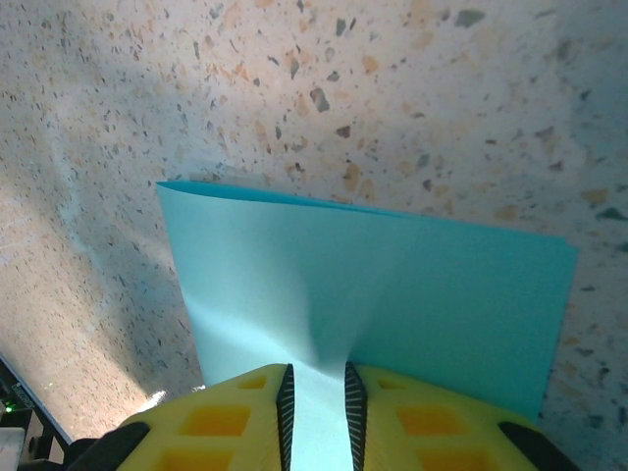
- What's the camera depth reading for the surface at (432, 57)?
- The surface at (432, 57) sits about 2.3 inches away.
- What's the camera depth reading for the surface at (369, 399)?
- The surface at (369, 399) sits about 2.8 inches away.
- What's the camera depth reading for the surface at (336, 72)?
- The surface at (336, 72) sits about 2.7 inches away.
